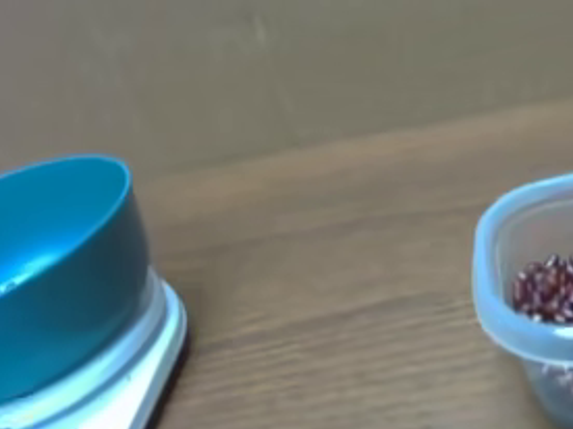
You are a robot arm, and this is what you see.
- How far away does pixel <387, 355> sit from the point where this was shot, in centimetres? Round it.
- 35 centimetres
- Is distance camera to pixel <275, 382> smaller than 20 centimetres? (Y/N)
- N
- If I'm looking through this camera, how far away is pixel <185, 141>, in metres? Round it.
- 0.67 metres
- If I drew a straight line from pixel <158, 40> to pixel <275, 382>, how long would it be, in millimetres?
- 364 millimetres
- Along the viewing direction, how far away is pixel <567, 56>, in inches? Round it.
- 21 inches
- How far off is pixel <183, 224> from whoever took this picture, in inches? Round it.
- 23 inches
